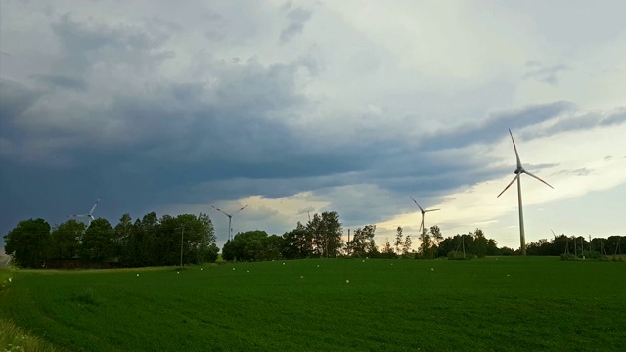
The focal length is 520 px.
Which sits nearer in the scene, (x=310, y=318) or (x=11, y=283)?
(x=310, y=318)

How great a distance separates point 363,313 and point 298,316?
301 cm

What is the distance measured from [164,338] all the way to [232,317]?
4.14 m

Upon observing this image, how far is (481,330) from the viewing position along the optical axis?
66.3ft

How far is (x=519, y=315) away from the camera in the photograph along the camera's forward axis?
2205cm

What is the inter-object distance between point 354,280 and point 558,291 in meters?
15.1

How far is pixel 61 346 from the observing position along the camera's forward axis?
20375 millimetres

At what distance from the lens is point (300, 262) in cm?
7112

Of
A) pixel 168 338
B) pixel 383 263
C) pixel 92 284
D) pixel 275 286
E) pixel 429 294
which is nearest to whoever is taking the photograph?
pixel 168 338

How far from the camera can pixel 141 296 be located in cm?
3250

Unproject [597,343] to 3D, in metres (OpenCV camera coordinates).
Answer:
(10.00, 5.90, 18.22)

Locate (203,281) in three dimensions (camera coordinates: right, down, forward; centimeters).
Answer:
(-934, 900, 4431)

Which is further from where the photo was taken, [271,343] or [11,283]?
[11,283]

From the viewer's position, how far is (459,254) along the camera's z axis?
77.6 metres

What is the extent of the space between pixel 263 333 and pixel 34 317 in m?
13.5

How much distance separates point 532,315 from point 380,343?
730 cm

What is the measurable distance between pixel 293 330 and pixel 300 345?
231 centimetres

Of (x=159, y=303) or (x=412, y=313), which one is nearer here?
(x=412, y=313)

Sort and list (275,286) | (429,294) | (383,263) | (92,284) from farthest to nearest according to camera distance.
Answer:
1. (383,263)
2. (92,284)
3. (275,286)
4. (429,294)

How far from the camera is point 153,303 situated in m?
29.7

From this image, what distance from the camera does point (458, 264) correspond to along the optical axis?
54.9 m

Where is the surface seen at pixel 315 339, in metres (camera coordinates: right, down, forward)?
(0.10, 6.42, 20.27)

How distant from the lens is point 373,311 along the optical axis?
24328mm
